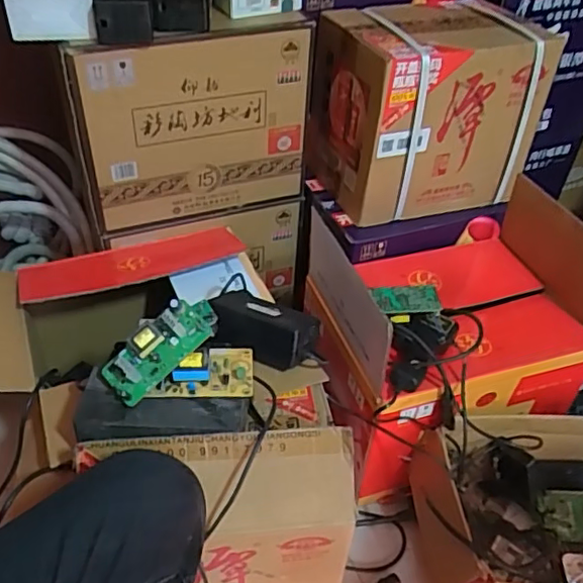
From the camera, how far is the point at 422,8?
3.374 ft

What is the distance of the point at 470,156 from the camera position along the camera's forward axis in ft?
3.368

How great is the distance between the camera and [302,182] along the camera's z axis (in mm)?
1116

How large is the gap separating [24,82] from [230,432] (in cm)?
88.8

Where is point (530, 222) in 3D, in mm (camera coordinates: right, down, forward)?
(394, -113, 1014)

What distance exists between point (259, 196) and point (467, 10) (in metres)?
0.460

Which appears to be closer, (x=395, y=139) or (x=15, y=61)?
(x=395, y=139)

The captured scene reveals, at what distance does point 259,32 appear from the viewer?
0.913m

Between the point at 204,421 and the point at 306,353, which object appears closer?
the point at 204,421

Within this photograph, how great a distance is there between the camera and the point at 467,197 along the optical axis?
1080 mm

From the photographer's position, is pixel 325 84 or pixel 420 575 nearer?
pixel 420 575

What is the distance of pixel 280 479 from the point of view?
26.15 inches

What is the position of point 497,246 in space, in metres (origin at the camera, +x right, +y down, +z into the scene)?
(0.369, -0.081, 1.100)

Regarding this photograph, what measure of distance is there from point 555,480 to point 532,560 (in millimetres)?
159

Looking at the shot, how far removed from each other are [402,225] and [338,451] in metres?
0.513

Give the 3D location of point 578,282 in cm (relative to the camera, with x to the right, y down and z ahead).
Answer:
(43.8, -1.3, 94.1)

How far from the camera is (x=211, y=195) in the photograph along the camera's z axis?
3.492 ft

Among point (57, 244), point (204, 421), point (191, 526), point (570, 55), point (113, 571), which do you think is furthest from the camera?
point (57, 244)

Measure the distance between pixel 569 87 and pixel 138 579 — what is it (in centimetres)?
120.3

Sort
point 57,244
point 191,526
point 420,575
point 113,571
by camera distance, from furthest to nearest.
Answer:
1. point 57,244
2. point 420,575
3. point 191,526
4. point 113,571

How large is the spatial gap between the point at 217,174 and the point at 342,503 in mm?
605

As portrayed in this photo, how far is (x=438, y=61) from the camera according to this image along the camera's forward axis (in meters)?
0.882

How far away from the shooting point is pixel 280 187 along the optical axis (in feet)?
3.623
